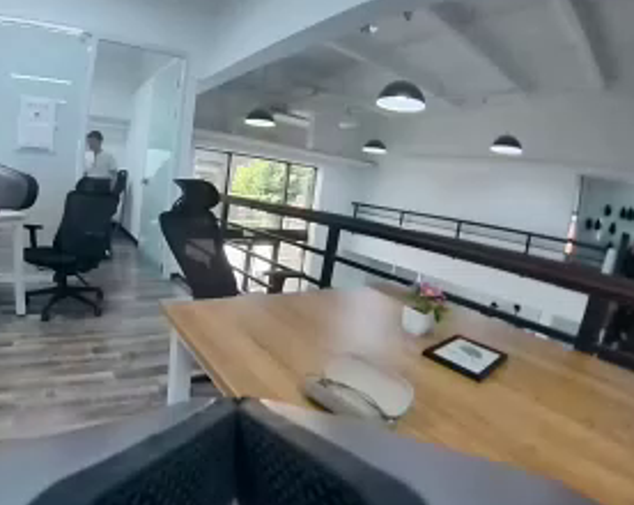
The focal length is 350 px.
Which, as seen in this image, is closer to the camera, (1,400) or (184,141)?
(1,400)

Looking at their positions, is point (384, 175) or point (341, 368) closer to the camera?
point (341, 368)

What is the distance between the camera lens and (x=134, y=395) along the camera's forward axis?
152.9 cm

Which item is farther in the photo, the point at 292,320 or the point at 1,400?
the point at 1,400

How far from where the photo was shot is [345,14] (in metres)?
1.781

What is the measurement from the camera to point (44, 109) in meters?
2.252

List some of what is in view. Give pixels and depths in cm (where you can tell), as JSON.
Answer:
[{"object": "black railing", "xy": [577, 285]}, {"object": "case", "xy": [364, 393], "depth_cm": 59.8}]

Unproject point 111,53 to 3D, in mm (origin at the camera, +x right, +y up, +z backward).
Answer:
(-1857, 1890, -2583)

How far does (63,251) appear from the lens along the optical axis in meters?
2.173

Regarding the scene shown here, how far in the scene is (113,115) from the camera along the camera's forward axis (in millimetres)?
3197

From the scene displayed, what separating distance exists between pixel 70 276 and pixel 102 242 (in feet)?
1.761

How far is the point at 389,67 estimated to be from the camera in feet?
16.175

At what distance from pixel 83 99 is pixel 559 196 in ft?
21.917

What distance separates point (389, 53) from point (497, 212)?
10.643ft

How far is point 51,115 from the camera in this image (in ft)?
7.584

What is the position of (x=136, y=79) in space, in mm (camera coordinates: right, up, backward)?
(-1823, 1835, -3043)

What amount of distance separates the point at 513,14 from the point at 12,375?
571.7 centimetres

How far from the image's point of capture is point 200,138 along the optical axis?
203.10 inches
